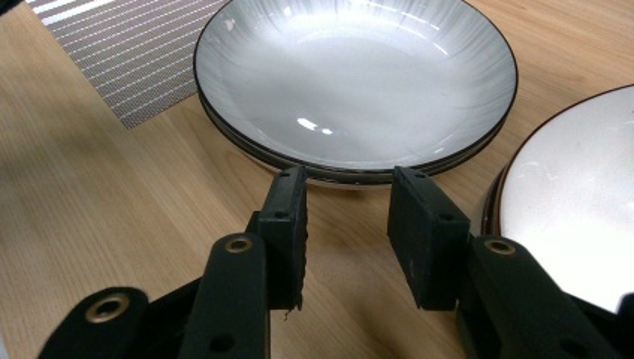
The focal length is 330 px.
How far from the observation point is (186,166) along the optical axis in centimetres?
18.5

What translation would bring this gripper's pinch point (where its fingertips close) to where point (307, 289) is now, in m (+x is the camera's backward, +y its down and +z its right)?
(-0.035, 0.044, -0.013)

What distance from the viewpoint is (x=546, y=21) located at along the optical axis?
27.1 centimetres

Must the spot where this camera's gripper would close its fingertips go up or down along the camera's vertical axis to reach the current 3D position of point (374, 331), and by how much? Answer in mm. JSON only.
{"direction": "down", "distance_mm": 58}

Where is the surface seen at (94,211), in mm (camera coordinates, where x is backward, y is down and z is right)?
(-169, 17, -116)

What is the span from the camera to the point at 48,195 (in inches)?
6.86

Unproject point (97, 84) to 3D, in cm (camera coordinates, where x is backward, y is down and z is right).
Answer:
(-22.3, -6.5, -15.1)

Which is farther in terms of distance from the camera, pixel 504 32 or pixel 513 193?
pixel 504 32

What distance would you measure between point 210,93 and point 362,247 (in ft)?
0.359

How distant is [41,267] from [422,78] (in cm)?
23.2

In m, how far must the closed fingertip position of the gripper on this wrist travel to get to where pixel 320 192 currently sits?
0.064

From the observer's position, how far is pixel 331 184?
0.476 ft

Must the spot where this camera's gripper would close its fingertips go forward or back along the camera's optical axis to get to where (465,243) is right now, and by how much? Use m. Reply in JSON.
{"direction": "back", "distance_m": 0.039}

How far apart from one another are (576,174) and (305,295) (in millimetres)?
112

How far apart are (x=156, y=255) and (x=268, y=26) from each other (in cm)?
16.4

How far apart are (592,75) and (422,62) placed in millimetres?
130

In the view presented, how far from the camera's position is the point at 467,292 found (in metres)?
0.071

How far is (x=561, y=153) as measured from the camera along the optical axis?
0.102 metres

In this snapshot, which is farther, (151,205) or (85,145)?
(85,145)

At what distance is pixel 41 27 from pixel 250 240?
31.1 cm

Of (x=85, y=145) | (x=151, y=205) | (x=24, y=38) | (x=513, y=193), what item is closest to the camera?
(x=513, y=193)

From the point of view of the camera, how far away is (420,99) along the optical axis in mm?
199

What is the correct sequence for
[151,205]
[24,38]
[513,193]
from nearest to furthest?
1. [513,193]
2. [151,205]
3. [24,38]

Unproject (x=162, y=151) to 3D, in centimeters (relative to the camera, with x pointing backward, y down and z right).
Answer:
(-19.1, -1.6, -9.1)

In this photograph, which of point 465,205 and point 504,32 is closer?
point 465,205

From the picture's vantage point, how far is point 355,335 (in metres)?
0.137

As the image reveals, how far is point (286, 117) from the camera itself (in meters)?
0.191
